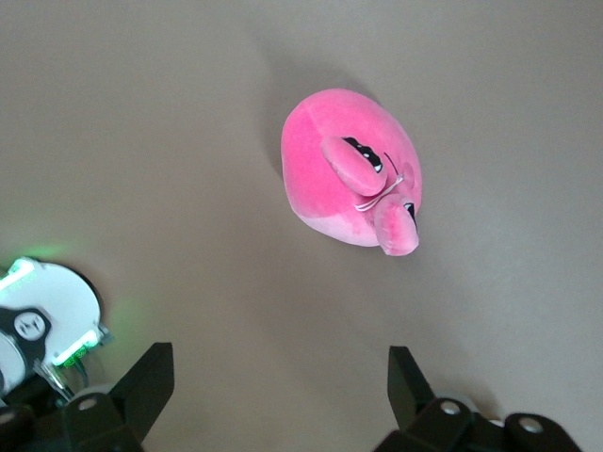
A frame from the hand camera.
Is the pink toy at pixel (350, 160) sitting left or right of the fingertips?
right
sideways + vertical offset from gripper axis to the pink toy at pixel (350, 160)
4.7 cm right, 10.6 cm up
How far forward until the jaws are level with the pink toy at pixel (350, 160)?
13.4 cm
